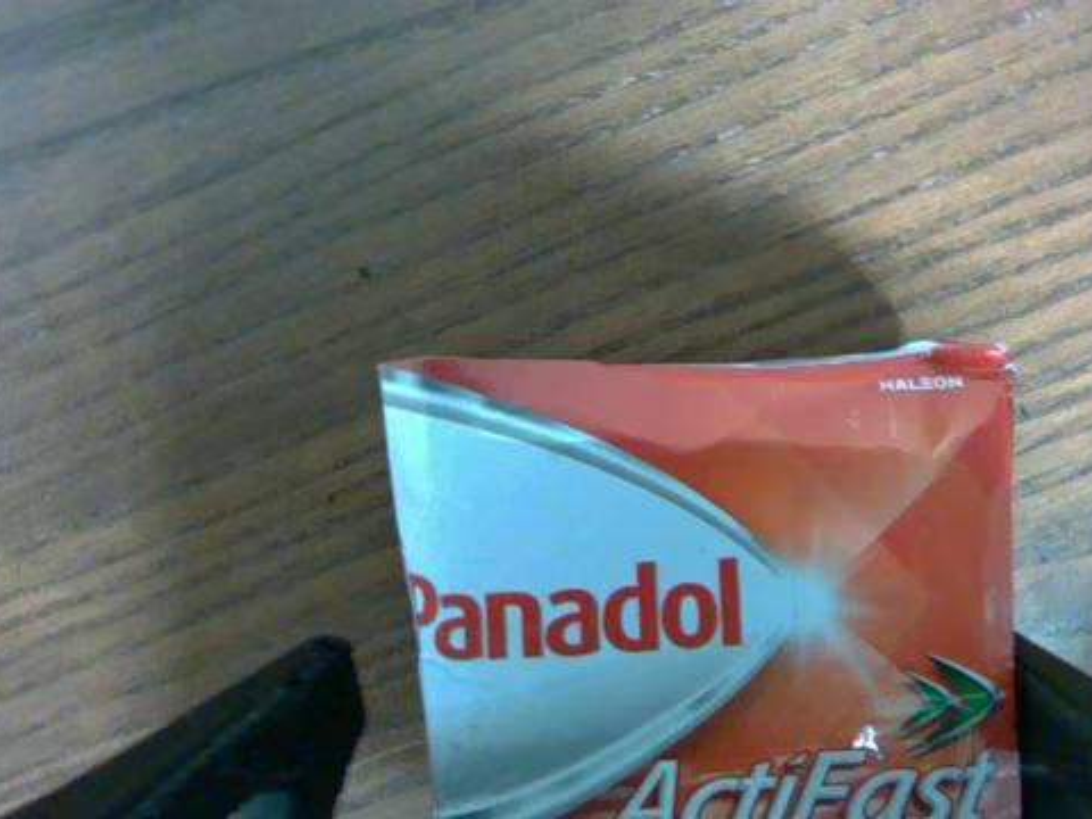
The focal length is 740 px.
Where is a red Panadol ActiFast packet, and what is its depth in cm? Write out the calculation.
Pixel: (710, 535)
Edge pixels: (411, 589), (1009, 580)
Span in the image = √((1009 - 411)² + (589 - 580)²) = 598 px
Physical span ≈ 6.3 cm
Depth = focal length · physical span / span in the image = 740 · 6.3 / 598 = 7.8 cm
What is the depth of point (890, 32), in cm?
11.7
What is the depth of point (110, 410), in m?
0.12
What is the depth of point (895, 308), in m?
0.12
